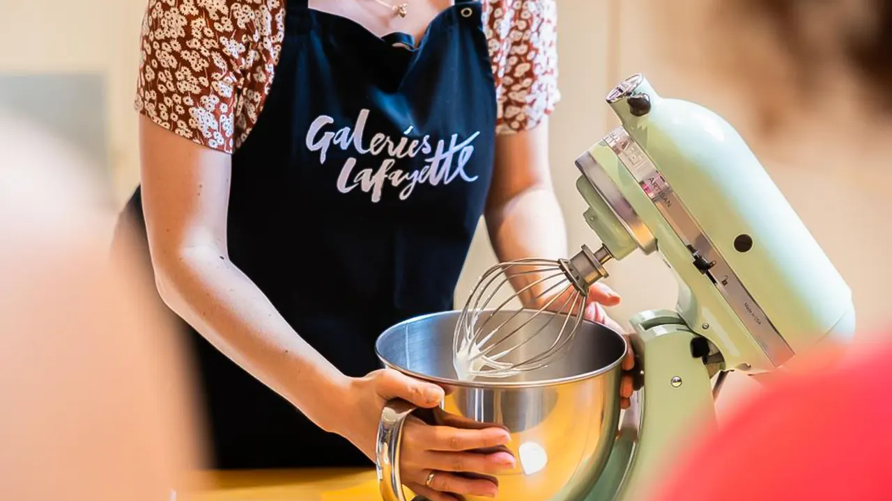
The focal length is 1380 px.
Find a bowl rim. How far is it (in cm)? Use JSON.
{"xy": [500, 383], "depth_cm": 116.5}
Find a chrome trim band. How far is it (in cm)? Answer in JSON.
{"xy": [700, 246], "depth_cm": 118.3}
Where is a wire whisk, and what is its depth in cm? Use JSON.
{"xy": [524, 326], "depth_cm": 140.6}
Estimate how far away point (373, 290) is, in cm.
165.6
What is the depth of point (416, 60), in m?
1.57
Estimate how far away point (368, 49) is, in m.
1.54
